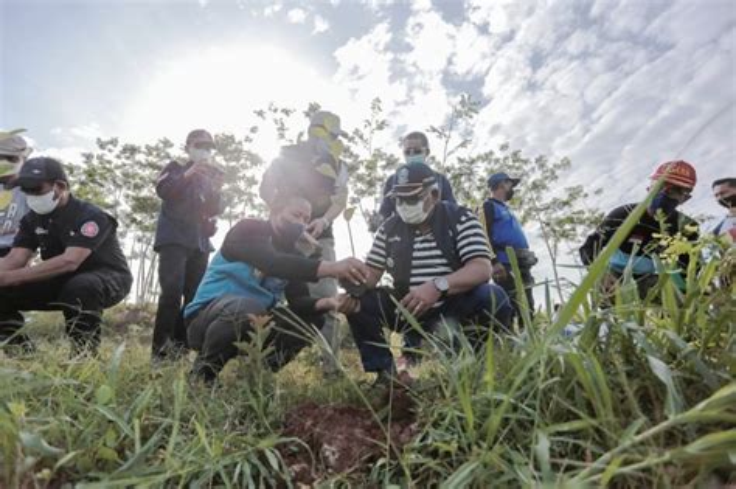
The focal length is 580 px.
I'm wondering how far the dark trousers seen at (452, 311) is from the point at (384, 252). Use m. That's roughly 0.54 m.
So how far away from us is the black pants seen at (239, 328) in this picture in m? Around 2.39 m.
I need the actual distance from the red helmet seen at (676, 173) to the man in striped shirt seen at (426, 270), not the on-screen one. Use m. My estimate is 1.47 m.
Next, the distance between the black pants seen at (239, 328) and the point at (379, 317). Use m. Somewhere around 0.69 m.
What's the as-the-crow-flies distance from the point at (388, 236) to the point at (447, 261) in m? roughly 0.36 m
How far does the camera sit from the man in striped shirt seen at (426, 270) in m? Looks like 2.90 m.
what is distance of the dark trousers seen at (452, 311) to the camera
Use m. Approximately 2.73 m.
